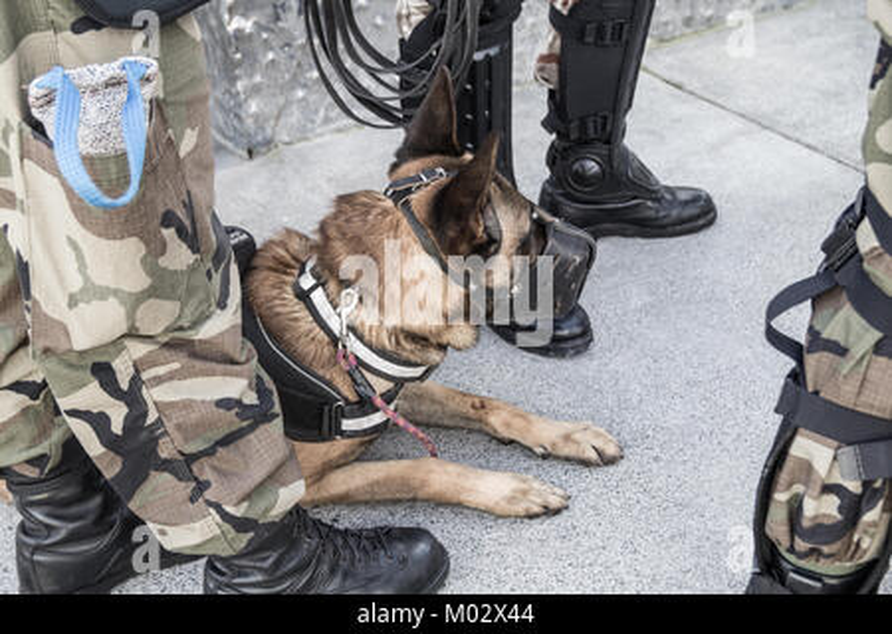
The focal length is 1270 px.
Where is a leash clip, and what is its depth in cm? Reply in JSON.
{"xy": [343, 316], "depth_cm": 156.6}
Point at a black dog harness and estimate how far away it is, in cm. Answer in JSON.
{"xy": [316, 391], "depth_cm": 156.6}
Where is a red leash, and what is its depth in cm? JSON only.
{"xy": [379, 401], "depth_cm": 160.0}
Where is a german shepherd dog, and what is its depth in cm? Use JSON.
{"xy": [421, 329], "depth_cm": 159.4}
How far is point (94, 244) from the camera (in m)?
1.228
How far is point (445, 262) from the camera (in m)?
1.525
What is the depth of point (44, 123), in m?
1.189
